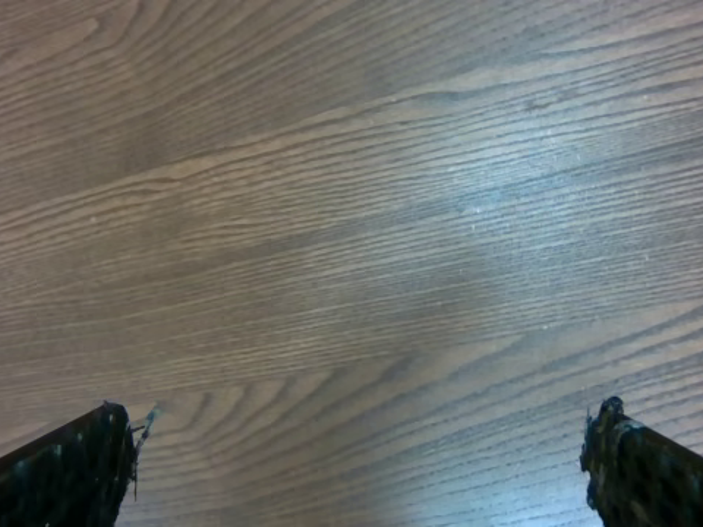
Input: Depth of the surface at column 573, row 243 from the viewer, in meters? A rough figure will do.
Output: About 0.28 m.
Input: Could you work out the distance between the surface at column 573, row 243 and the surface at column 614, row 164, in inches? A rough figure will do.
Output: About 2 in.
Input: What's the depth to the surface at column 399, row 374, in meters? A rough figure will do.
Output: About 0.30 m.
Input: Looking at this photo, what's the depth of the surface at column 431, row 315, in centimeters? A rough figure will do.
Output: About 30 cm.
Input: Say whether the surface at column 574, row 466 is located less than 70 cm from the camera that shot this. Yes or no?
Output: Yes.
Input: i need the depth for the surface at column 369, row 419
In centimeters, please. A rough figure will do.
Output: About 30 cm.
